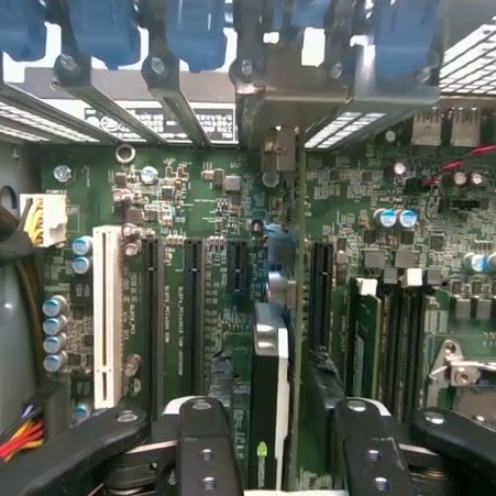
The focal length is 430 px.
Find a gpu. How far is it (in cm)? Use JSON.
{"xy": [269, 392], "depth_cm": 14.7}
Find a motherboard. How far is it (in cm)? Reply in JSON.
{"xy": [185, 198], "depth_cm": 21.0}
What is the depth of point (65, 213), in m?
0.205
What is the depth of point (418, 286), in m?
0.197
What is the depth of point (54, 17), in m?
0.093
